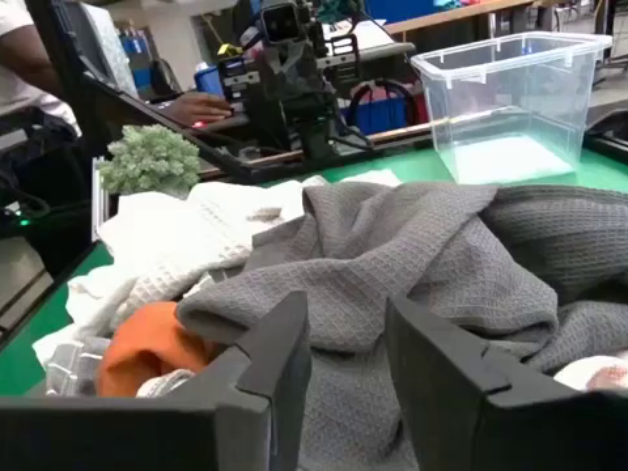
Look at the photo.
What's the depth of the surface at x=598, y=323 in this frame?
About 0.219 meters from the camera.
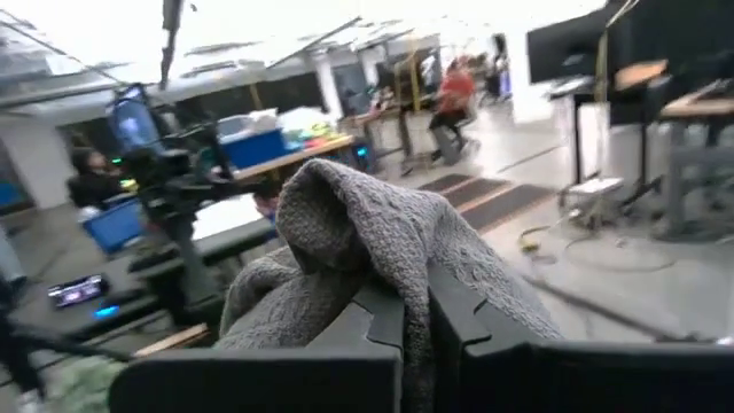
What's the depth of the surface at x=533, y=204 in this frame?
About 3.593 meters from the camera.
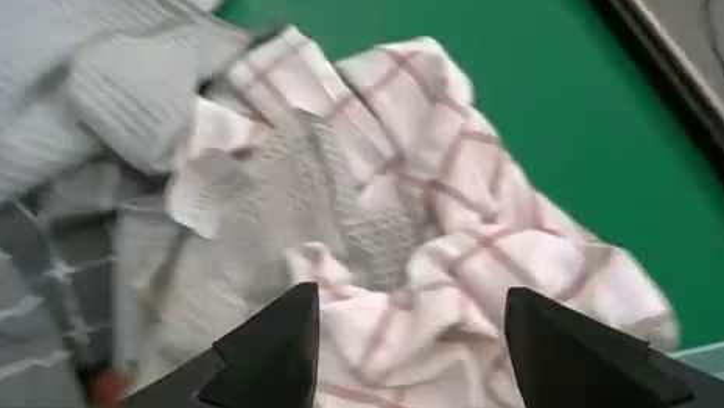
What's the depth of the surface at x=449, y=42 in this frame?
About 0.425 meters from the camera.
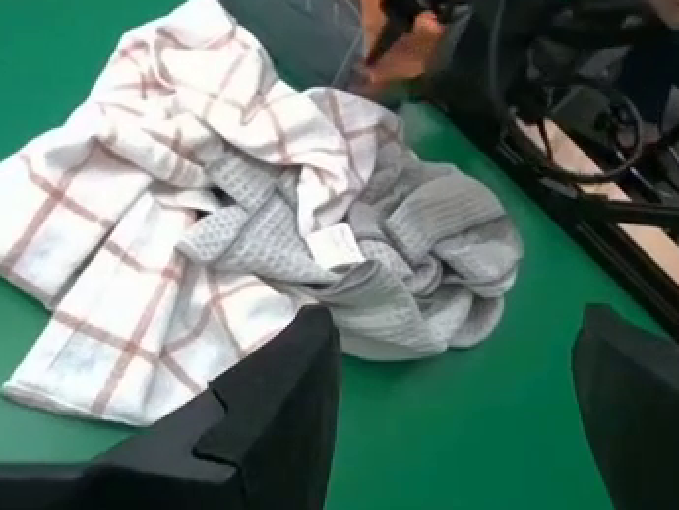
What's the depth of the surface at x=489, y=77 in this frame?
About 0.375 meters from the camera.
